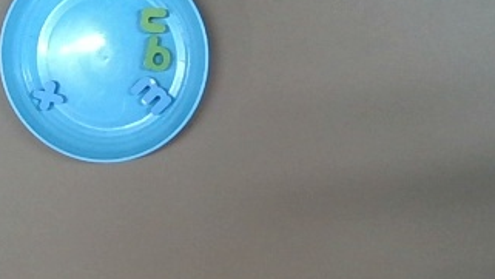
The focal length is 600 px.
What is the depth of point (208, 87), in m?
0.589
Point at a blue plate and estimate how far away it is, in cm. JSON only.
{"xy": [104, 45], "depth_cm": 58.1}
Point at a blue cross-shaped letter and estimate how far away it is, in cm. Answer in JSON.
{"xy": [47, 96], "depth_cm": 58.6}
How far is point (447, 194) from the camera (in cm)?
60.1
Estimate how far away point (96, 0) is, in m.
0.573
